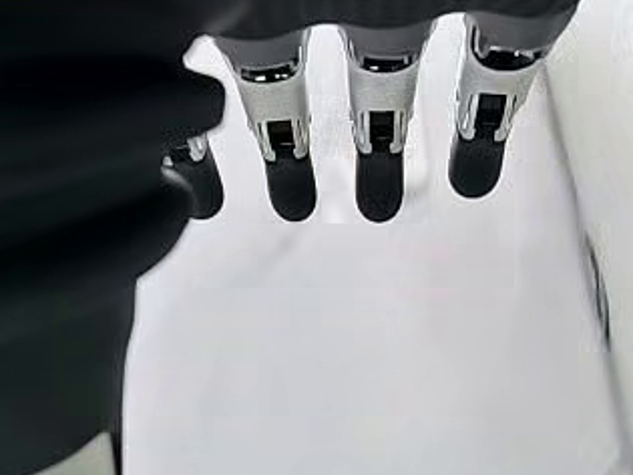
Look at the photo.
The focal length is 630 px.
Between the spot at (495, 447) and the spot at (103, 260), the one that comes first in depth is the spot at (103, 260).
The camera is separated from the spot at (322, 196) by 721mm.
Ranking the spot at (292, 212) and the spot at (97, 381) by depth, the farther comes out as the spot at (292, 212).
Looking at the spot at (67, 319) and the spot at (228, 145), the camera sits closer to the spot at (67, 319).
